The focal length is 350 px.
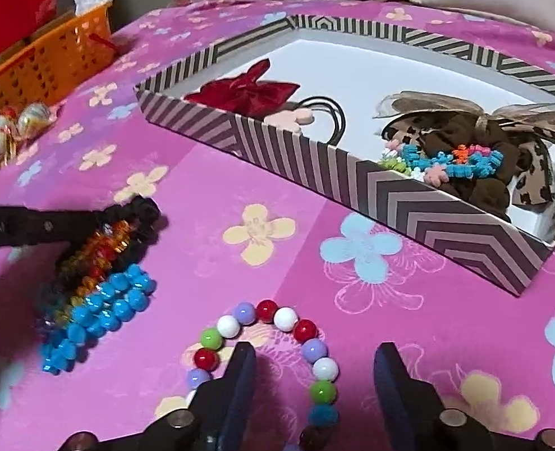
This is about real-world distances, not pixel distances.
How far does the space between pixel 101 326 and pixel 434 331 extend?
15.4cm

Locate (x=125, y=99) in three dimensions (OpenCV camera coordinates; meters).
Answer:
(-0.184, -0.155, 0.372)

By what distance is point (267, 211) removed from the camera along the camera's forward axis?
191mm

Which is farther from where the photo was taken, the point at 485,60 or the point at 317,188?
the point at 485,60

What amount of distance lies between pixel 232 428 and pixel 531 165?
0.605ft

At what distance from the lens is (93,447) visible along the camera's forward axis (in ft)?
0.195

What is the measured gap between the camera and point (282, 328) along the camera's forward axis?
134 millimetres

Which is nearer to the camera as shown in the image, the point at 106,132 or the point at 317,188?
the point at 317,188

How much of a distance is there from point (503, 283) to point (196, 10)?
0.874 meters

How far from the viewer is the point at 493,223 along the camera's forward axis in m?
0.115

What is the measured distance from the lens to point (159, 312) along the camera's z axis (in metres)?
0.157

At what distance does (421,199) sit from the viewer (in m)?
0.137

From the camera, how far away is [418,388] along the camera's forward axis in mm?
82

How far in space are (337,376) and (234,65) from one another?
1.095ft

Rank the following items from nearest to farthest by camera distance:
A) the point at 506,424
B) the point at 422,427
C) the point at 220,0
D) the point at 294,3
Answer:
the point at 422,427
the point at 506,424
the point at 294,3
the point at 220,0

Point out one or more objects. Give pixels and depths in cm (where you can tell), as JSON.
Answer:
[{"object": "bead bracelet", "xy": [270, 366]}, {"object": "striped box", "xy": [424, 209], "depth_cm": 13.9}]

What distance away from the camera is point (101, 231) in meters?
0.181

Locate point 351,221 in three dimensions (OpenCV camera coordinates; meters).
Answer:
(0.038, -0.003, 0.176)
